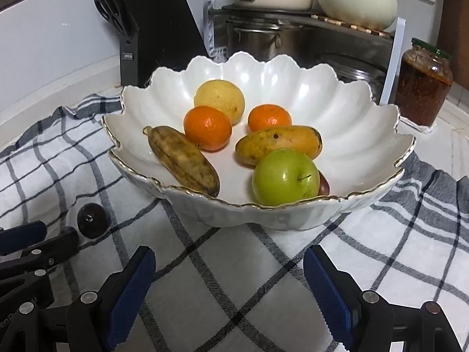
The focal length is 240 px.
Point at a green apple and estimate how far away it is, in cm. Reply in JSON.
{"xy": [287, 175], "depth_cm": 15.7}
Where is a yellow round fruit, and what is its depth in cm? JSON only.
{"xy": [220, 94], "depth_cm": 24.1}
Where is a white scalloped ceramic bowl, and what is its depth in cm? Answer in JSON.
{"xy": [362, 154], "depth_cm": 21.8}
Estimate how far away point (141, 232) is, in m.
0.18
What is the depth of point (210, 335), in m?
0.13
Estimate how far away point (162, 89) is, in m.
0.27
